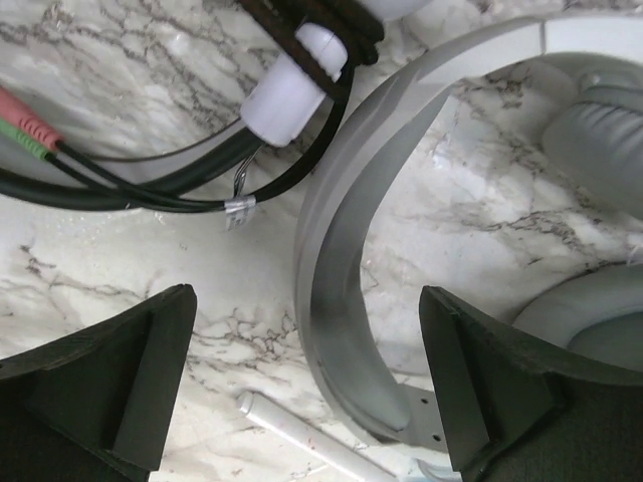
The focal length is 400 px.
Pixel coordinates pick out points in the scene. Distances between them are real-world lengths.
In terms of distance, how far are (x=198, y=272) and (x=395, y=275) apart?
3.73 inches

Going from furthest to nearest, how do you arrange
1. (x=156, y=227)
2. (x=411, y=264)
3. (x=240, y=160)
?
1. (x=411, y=264)
2. (x=156, y=227)
3. (x=240, y=160)

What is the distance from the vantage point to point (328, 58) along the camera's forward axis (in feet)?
0.333

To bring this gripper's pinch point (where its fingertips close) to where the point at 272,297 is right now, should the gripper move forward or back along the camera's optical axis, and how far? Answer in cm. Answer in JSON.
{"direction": "forward", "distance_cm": 4.3}

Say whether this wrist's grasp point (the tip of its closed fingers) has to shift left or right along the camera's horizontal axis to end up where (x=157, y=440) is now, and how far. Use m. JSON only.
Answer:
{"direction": "left", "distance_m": 0.043}

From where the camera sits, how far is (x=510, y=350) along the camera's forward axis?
0.083 metres

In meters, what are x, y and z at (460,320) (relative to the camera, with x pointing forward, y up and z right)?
(0.106, -0.020, 0.037)

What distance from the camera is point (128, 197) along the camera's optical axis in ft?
0.417

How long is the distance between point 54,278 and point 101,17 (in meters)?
0.111

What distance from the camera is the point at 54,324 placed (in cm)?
18.3

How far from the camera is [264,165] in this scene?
0.168 metres

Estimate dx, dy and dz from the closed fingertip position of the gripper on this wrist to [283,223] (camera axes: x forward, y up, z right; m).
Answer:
(0.030, 0.029, -0.012)

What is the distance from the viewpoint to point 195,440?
0.219 metres

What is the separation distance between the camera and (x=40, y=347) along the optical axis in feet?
0.285

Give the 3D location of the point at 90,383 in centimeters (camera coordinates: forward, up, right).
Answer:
(8.2, -2.9, -4.9)

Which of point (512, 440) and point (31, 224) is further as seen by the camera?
point (31, 224)

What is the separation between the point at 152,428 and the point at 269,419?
113mm

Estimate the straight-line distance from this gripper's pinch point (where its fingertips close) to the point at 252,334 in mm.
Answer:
63

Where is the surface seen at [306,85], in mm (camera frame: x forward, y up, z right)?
(106, 43, -5)

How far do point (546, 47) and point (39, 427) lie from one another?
0.142 m

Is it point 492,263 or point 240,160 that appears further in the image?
point 492,263

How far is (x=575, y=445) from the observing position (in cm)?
6.2

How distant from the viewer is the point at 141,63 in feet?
0.488

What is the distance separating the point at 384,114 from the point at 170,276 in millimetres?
125

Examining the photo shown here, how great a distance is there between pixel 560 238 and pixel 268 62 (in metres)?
0.165

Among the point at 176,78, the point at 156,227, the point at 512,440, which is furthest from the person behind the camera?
the point at 156,227

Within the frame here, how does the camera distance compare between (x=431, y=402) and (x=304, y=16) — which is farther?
(x=431, y=402)
